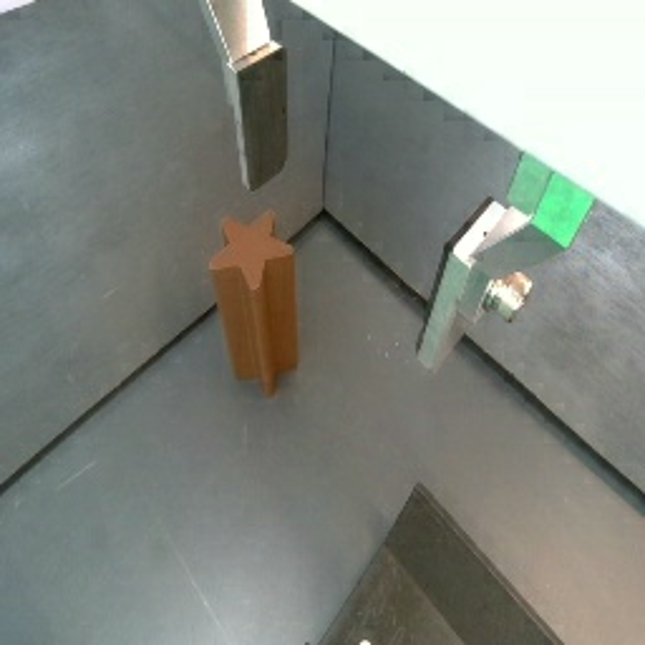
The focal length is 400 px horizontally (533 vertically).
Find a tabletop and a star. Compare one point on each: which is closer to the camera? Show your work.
Tabletop: pixel (152, 505), depth ≈ 27.9 cm
Star: pixel (258, 306), depth ≈ 24.8 cm
Depths: 24.8 < 27.9
Answer: star
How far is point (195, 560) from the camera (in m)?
0.262
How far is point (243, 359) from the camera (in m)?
0.305
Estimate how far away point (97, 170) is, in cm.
30.0
